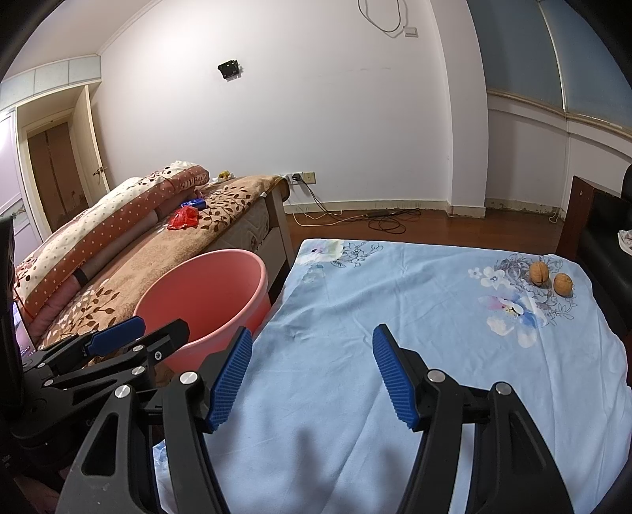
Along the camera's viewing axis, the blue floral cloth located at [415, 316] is 26.9 centimetres out.
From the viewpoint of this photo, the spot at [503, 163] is 132.8 centimetres away.
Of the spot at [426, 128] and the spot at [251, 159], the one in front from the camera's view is the spot at [426, 128].
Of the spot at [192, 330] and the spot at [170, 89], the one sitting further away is the spot at [170, 89].
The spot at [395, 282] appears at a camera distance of 31.9 centimetres.
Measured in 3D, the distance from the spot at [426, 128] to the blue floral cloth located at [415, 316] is 157.7 centimetres.
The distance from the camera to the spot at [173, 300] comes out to 37.7 centimetres.
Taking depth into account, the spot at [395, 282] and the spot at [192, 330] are 36.0 centimetres apart.
